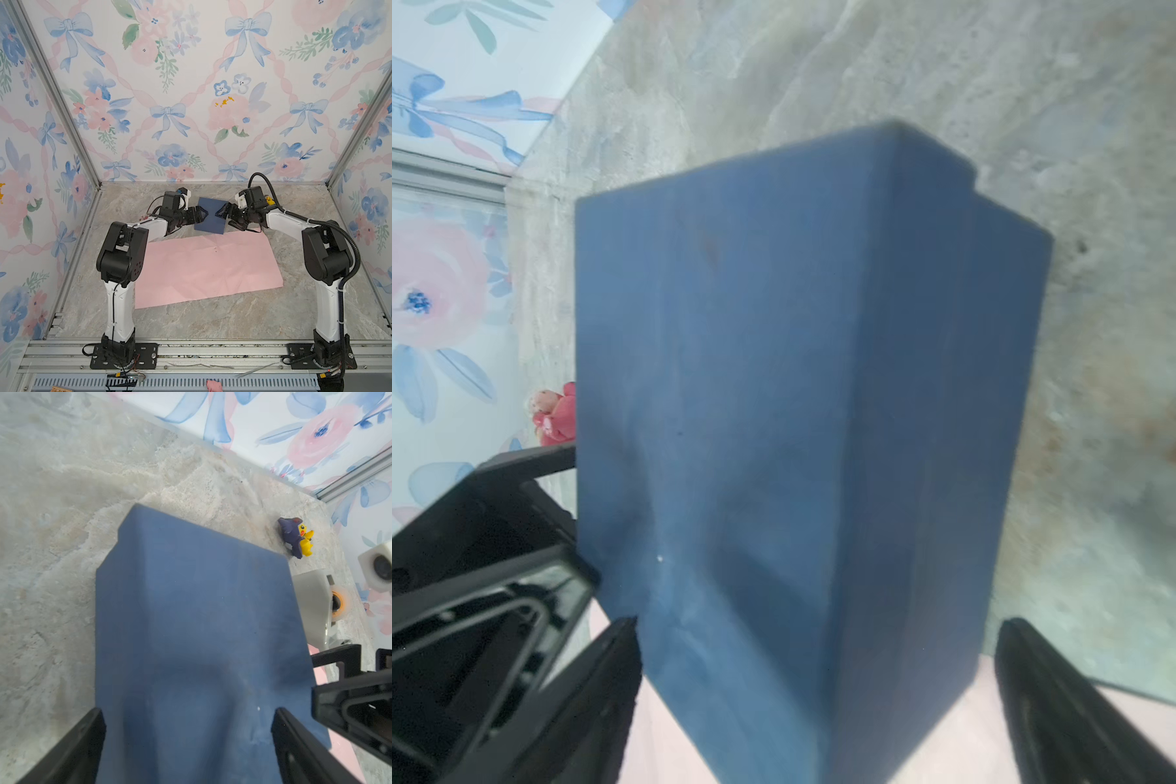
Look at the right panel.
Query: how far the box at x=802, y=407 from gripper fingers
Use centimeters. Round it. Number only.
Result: 5
